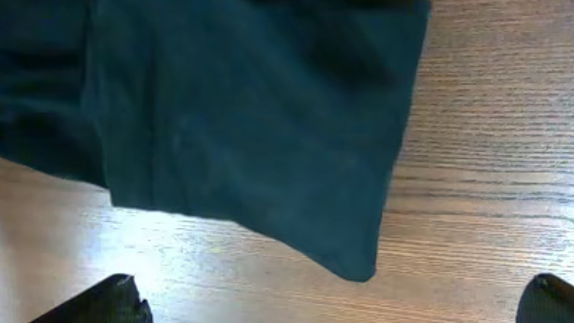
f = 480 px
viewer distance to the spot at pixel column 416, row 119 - 8.9 in
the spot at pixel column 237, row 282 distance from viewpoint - 12.5 in
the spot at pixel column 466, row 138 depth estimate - 8.6 in
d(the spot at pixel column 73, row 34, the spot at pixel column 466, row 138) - 8.2 in
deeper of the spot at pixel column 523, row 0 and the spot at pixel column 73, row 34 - the spot at pixel column 73, row 34
